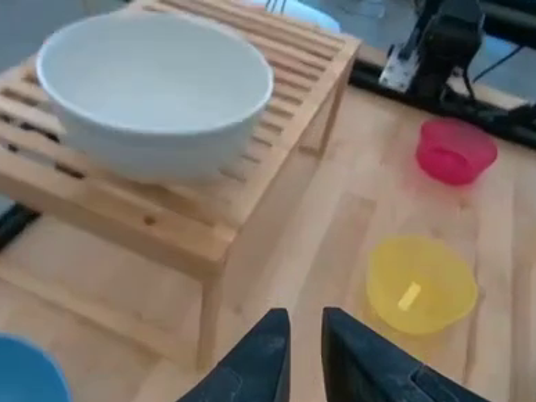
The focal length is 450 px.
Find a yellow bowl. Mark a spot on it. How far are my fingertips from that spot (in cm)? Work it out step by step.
Where the fingertips would meet: at (309, 332), depth ≈ 11.0 cm
Yellow bowl: at (420, 276), depth ≈ 52.7 cm
Forward = object depth - fingertip depth = 52.7 - 11.0 = 41.7 cm
Right of the fingertips ≈ 16.9 cm
Down from the fingertips ≈ 0.8 cm
Distance = √(forward² + right² + down²) = √(41.7² + 16.9² + 0.8²) = 45.0 cm
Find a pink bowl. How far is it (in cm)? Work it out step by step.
Pixel: (456, 153)
Opposite edges: (419, 141), (490, 164)
Size in the image = √((490 - 419)² + (164 - 141)²) = 75 px
True size ≈ 10.8 cm
Distance = focal length · true size / size in the image = 450 · 10.8 / 75 = 64.8 cm
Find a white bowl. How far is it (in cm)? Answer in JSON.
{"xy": [158, 81], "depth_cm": 34.9}
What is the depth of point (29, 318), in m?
0.42
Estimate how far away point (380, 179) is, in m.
0.65
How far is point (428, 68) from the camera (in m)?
0.76
